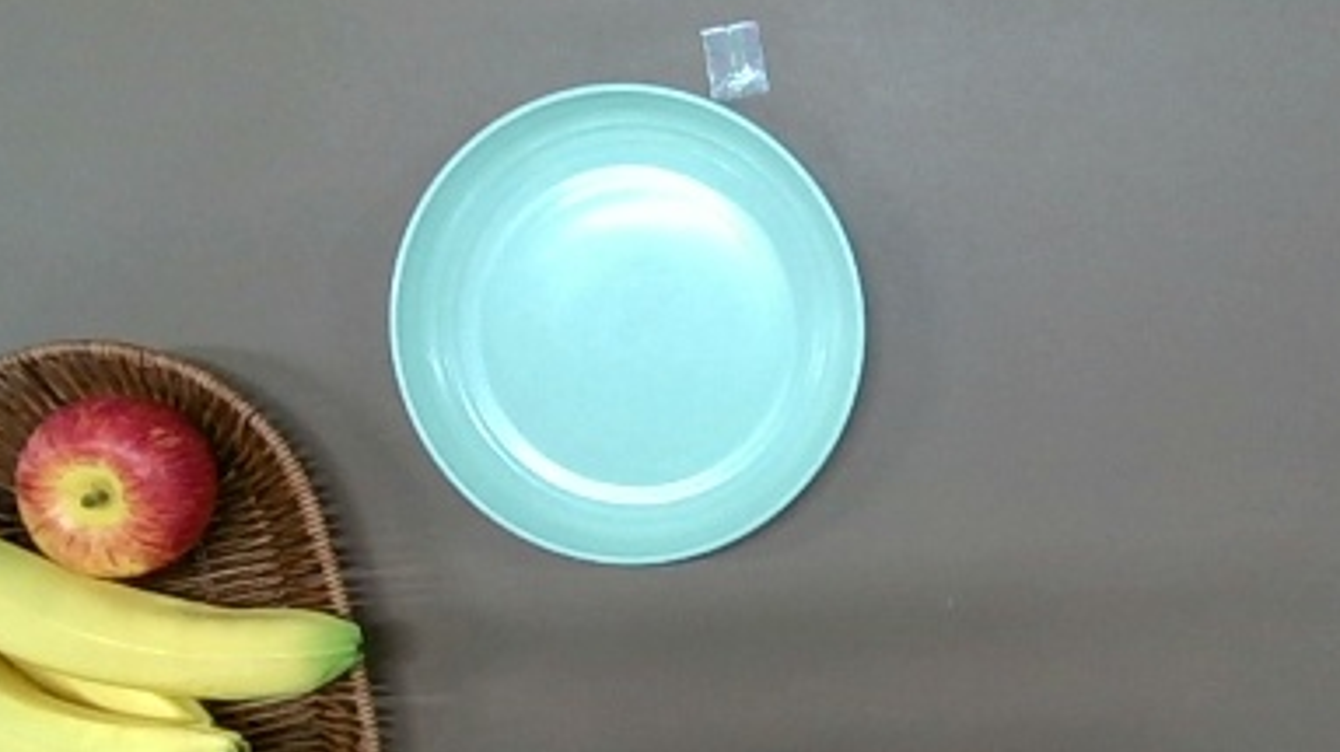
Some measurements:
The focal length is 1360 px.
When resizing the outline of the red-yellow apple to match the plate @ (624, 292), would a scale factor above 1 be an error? No.
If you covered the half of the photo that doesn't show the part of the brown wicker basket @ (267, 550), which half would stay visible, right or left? Left.
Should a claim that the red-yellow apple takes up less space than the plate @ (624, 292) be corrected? No.
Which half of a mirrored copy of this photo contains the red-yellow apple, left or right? Right.
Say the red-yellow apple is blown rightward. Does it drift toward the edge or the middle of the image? The middle.
